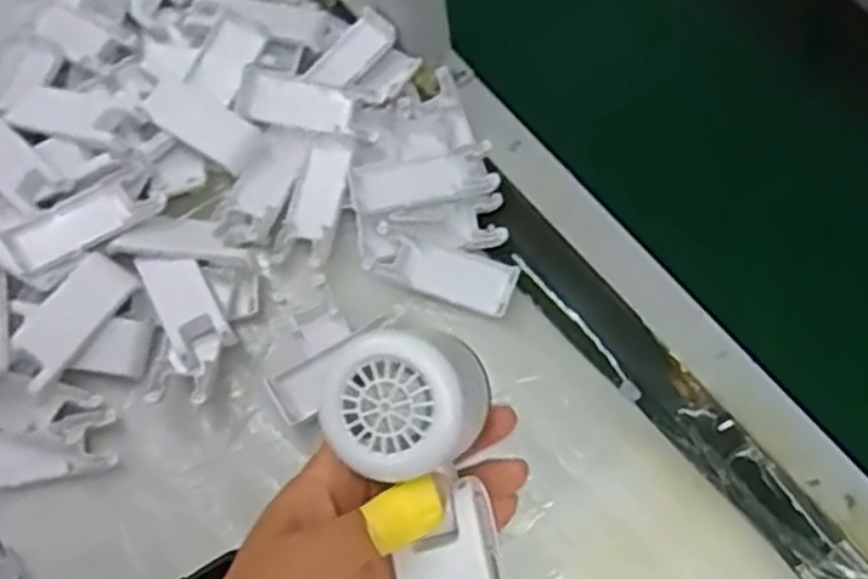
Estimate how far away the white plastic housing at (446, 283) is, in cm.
60.3
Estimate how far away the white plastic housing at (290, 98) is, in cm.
62.8
